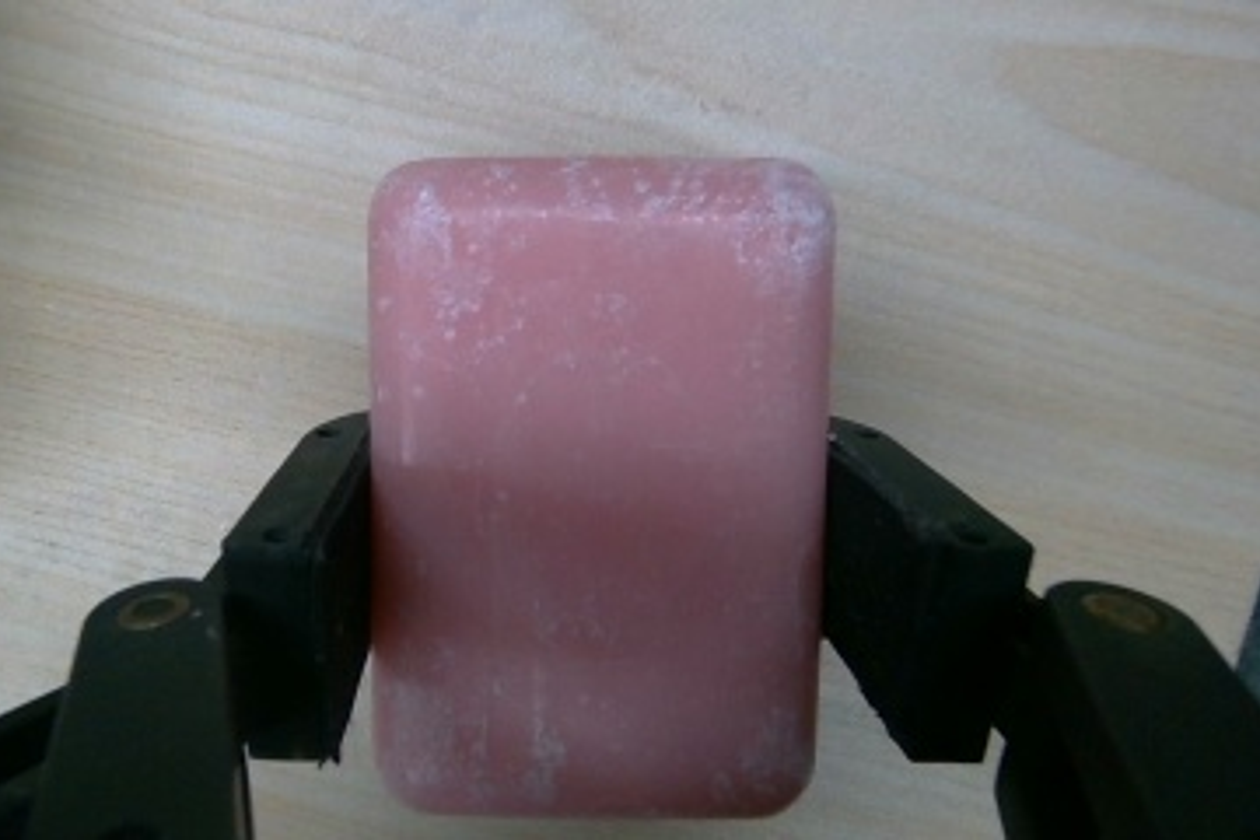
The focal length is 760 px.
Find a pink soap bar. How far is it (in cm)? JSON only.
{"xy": [600, 288], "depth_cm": 7.4}
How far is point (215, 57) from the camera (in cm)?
12.9
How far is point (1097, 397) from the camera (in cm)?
11.8
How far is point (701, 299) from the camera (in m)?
0.074
